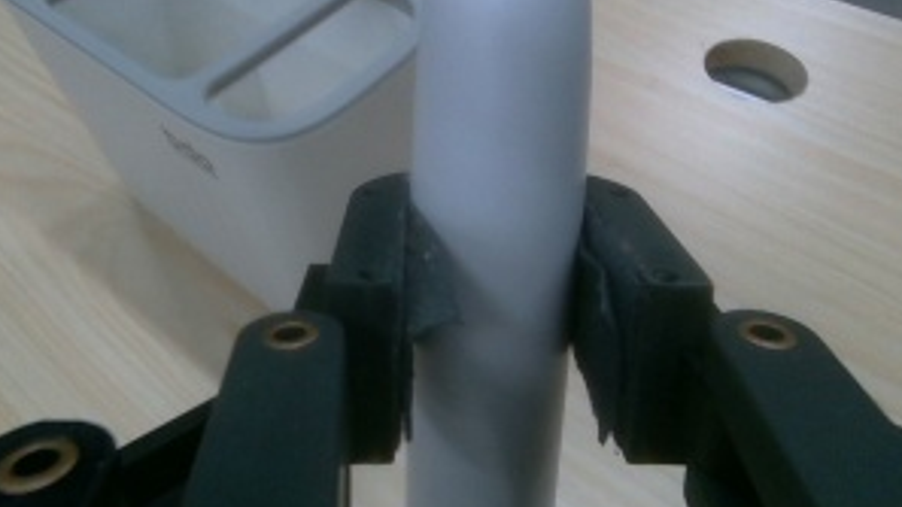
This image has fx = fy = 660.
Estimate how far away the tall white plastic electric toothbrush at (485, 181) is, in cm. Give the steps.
True size ≈ 2.3 cm
Edge pixels: (411, 178), (581, 186)
Size in pixels = √((581 − 411)² + (186 − 178)²) = 170 px
Distance from the camera = focal length × true size / size in pixels = 660 × 2.3 / 170 = 8.9 cm
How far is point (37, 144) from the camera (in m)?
0.32
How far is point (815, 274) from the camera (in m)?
0.26
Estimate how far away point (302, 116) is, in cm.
16.0
